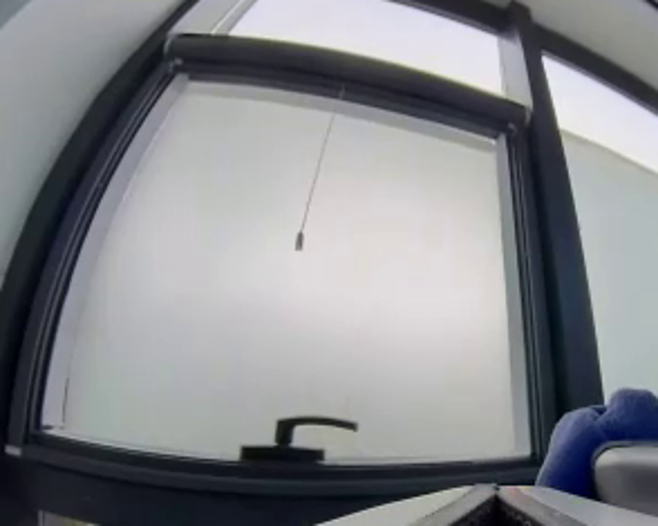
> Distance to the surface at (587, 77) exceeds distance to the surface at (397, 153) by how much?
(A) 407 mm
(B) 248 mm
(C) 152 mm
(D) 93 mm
B
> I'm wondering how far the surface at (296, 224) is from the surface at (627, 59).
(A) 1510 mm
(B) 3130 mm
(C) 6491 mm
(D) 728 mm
A
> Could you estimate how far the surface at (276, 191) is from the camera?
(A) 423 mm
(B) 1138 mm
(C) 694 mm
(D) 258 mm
C
